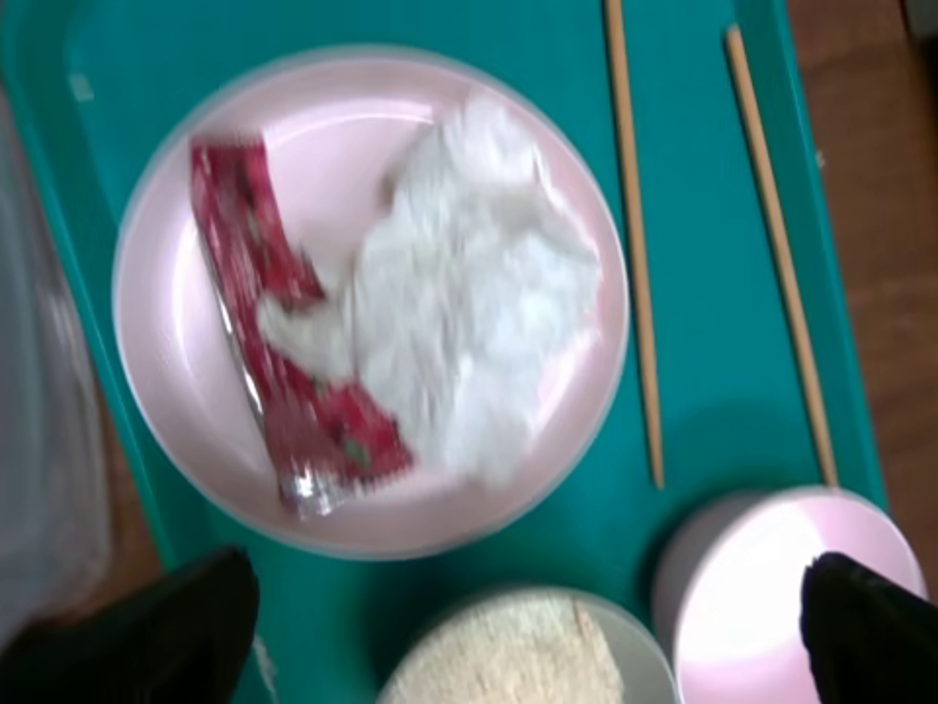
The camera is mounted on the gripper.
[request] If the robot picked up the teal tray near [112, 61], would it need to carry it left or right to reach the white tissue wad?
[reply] Right
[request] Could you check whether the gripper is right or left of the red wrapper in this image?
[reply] Right
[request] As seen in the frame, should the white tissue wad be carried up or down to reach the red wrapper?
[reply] Down
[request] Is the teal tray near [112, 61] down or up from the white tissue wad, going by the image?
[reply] Up
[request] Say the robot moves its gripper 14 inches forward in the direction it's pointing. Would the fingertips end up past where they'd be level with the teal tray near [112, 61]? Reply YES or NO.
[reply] YES
